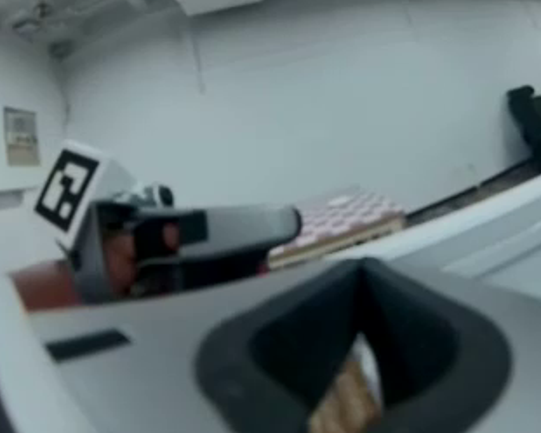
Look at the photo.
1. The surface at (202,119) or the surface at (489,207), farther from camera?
The surface at (202,119).
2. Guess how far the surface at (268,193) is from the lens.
9.5 feet.
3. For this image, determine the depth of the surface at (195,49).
8.8 feet.
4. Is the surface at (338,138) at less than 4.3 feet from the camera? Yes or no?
No.
